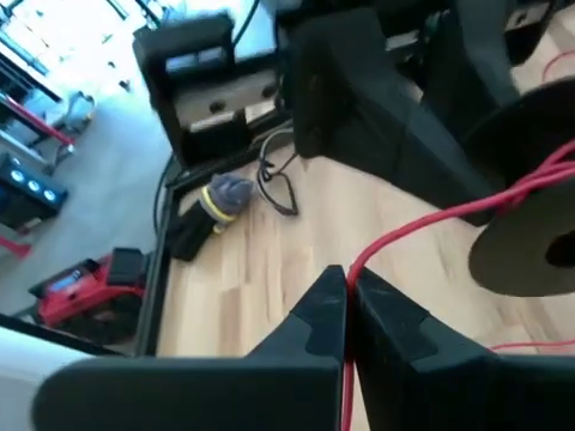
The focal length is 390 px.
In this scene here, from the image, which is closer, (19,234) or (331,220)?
(331,220)

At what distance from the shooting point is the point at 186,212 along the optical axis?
0.573 m

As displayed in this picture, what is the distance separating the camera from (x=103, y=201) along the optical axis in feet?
9.888

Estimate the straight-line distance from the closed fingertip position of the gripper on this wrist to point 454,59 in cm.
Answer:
9.1

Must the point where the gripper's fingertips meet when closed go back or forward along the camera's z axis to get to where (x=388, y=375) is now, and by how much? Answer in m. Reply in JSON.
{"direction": "back", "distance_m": 0.041}

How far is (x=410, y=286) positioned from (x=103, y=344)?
1856 millimetres

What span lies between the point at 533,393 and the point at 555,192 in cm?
6.2

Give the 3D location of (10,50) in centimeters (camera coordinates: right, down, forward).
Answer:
(-275.9, -164.6, 407.7)

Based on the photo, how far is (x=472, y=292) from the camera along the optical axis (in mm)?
328

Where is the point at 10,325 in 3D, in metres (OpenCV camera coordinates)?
(-0.891, 0.354, 1.308)

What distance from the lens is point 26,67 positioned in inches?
165.10

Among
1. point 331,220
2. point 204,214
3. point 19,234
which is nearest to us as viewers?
point 331,220

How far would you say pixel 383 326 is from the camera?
69mm

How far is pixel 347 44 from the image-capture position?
12.1 cm

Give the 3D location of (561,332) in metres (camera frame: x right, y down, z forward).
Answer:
(0.207, 0.088, 0.276)

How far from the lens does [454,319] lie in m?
0.325

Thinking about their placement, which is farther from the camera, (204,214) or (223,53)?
(204,214)

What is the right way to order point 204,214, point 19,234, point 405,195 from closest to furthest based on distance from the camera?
point 405,195
point 204,214
point 19,234

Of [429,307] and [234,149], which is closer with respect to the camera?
[234,149]

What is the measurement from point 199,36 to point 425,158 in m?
0.079

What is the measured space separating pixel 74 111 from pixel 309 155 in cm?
480.3

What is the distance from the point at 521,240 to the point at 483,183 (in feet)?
0.069

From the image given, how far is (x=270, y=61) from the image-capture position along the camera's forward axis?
5.57 inches

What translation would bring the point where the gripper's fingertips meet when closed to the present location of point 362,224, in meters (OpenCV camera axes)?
(0.067, -0.010, 0.330)

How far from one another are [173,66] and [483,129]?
0.098 m

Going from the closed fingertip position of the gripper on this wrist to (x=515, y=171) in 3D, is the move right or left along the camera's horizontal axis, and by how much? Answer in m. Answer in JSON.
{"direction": "right", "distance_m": 0.047}

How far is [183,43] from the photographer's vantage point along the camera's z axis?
4.76 inches
